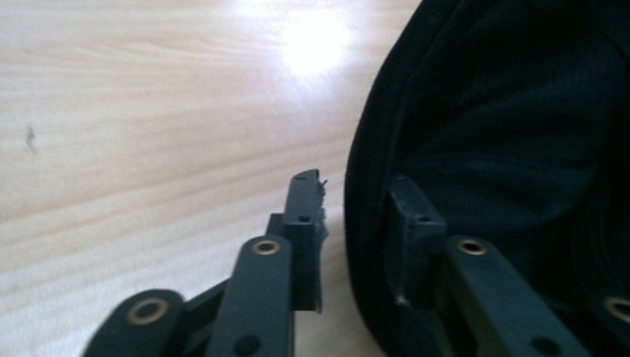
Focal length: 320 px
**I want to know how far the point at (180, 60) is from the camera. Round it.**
The depth is 20 centimeters.

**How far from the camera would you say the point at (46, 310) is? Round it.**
The point at (46, 310) sits about 11 centimeters away.

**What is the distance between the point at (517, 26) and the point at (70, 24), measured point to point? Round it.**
Around 24 centimeters.

